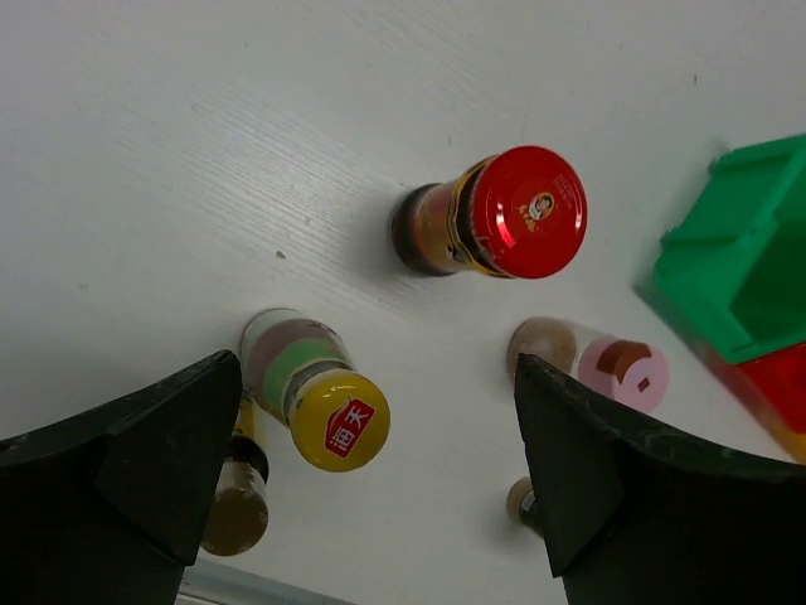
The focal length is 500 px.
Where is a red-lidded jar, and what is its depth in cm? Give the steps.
Position in the image: (510, 219)
Edges: (489, 158), (489, 274)
Apparent size = 274 - 158 = 116 px
Real size ≈ 5.7 cm
Distance = focal length · real size / apparent size = 500 · 5.7 / 116 = 24.6 cm
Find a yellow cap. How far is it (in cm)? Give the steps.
Position in the image: (340, 419)
Edges: (303, 456), (374, 384)
Apparent size = √((374 - 303)² + (456 - 384)²) = 101 px
Real size ≈ 3.2 cm
Distance = focal length · real size / apparent size = 500 · 3.2 / 101 = 15.8 cm
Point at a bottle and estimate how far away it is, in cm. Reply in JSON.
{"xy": [625, 371], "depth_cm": 30.4}
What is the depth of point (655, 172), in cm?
43.8
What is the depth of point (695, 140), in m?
0.452
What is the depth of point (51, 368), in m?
0.293
